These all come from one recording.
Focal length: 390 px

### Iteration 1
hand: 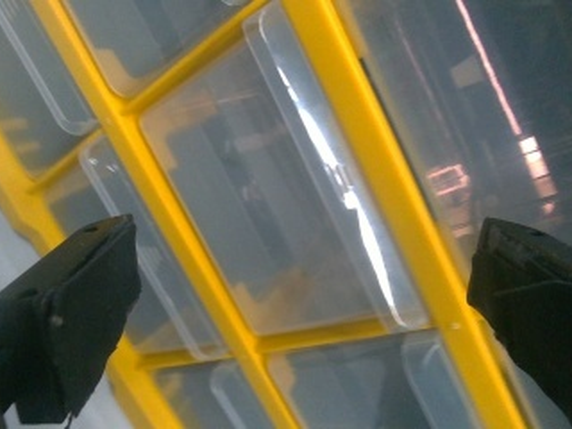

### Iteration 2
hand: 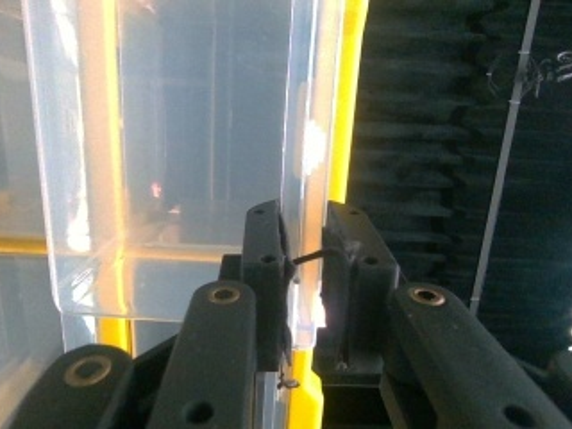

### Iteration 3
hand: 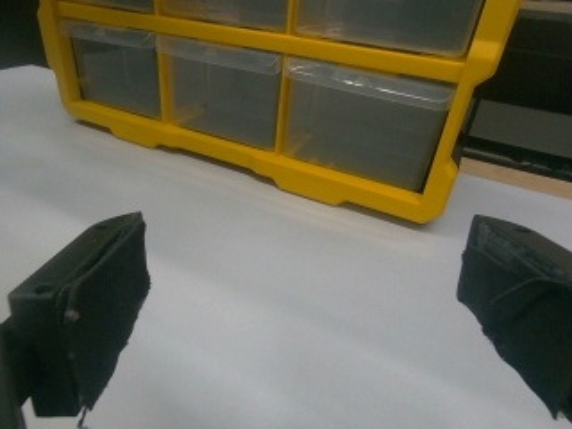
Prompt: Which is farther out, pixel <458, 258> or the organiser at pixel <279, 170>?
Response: organiser at pixel <279, 170>

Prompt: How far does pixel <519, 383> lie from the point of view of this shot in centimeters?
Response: 19.5

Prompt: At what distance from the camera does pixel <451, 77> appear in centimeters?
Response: 24.2

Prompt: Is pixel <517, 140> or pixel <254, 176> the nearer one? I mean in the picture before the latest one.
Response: pixel <254, 176>

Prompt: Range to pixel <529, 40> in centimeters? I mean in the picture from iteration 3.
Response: 153.3

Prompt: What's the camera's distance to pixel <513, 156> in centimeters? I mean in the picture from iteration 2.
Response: 204.5

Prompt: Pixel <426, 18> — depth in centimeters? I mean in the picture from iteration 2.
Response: 185.0

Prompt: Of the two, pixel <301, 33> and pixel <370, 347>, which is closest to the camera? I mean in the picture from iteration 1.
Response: pixel <301, 33>

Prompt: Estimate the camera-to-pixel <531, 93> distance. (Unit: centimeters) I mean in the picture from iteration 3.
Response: 161.2

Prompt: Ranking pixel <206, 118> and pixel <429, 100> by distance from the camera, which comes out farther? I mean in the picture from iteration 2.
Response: pixel <429, 100>

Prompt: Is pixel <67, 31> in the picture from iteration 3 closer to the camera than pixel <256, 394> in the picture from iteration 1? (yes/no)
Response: No

